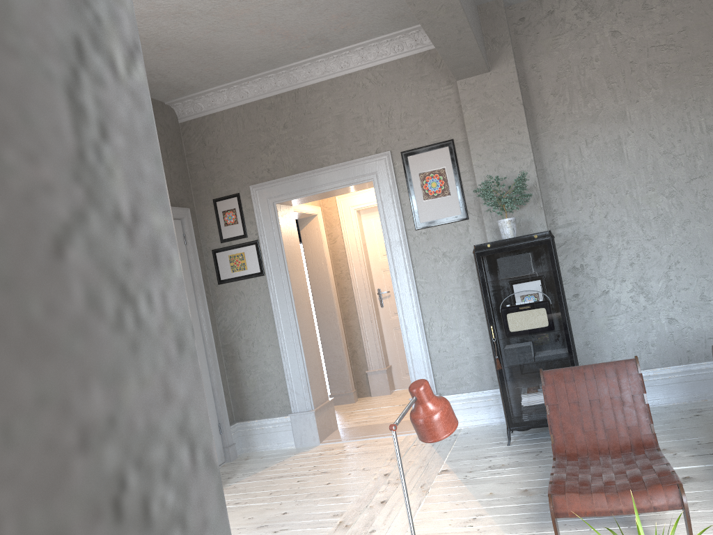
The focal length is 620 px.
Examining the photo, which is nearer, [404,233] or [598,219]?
[598,219]

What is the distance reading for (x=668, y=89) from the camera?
4.63 meters

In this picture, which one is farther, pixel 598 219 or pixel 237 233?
pixel 237 233

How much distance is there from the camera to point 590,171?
4.81 metres

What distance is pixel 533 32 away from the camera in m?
4.89

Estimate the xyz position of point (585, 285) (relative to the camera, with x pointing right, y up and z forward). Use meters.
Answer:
(1.59, -0.14, 4.85)

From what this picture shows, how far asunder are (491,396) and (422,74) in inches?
107

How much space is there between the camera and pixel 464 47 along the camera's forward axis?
413cm

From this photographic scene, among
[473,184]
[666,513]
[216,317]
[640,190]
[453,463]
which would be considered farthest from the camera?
[216,317]

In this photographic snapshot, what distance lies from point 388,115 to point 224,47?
1.42m

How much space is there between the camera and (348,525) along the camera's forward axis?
3525 mm

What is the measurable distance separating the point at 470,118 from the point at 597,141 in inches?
39.4

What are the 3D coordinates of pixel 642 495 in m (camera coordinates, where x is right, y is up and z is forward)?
(1.00, -0.88, 2.37)

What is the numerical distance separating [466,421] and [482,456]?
822mm

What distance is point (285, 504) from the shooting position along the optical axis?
4113 millimetres

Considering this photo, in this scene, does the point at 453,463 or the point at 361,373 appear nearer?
the point at 453,463

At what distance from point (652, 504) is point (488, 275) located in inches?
89.6

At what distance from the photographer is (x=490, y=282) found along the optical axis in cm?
444

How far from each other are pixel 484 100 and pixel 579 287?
164 centimetres

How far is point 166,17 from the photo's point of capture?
4.04 metres

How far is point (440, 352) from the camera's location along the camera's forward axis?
519 centimetres

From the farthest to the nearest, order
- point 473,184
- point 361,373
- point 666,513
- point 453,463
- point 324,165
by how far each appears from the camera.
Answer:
point 361,373
point 324,165
point 473,184
point 453,463
point 666,513

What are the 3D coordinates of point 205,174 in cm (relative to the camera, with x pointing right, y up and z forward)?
(-165, 87, 575)
